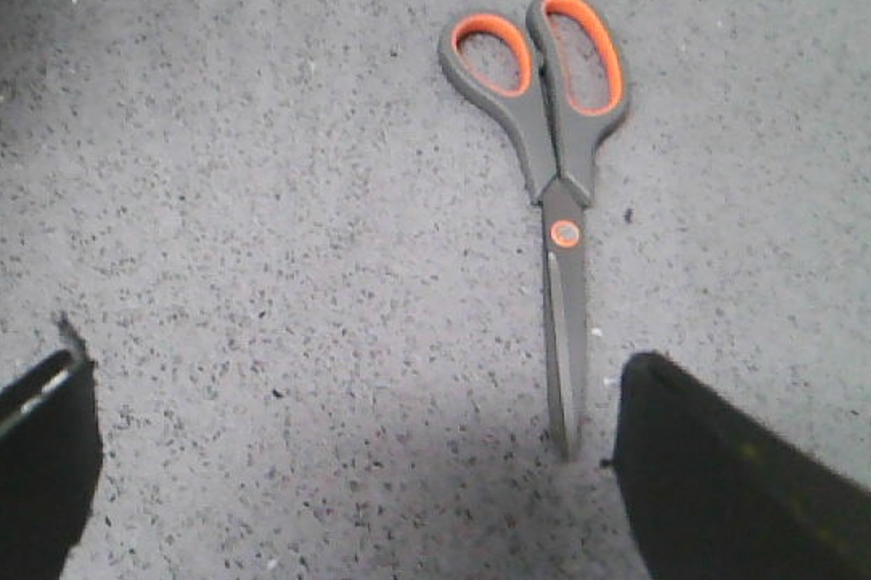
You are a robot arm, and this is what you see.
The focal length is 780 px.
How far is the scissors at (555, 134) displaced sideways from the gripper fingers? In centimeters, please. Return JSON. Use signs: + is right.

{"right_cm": 7.6}

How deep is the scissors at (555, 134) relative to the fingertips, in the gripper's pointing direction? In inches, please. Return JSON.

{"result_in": 8.0}

